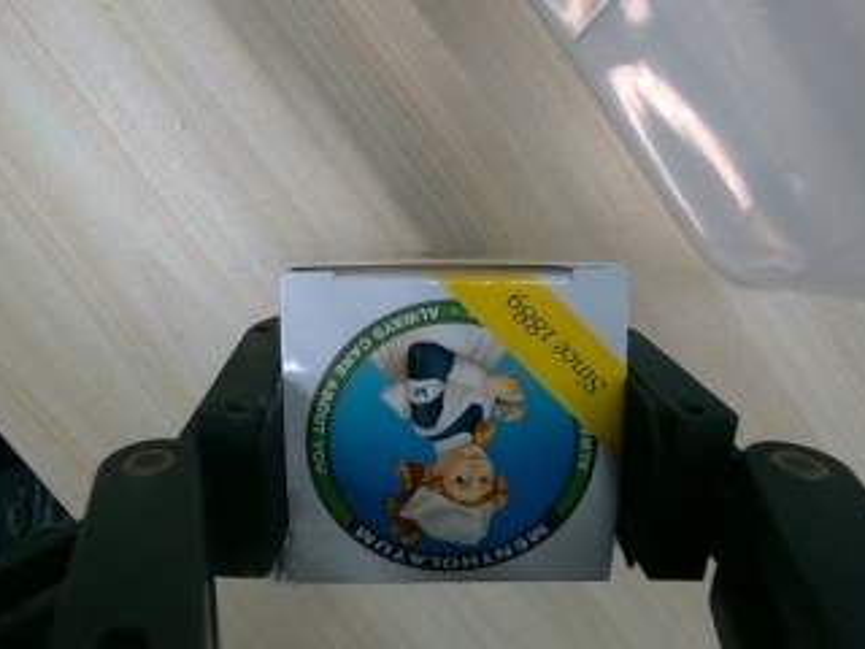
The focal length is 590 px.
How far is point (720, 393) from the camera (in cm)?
17.1
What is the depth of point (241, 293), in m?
0.164
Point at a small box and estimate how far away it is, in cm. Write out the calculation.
Pixel: (455, 371)
Opposite edges: (286, 419), (619, 422)
Size in pixels = sqrt((619 - 286)^2 + (422 - 419)^2) = 333 px
True size ≈ 4.3 cm
Distance = focal length * true size / size in pixels = 590 * 4.3 / 333 = 7.6 cm
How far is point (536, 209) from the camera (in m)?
0.163
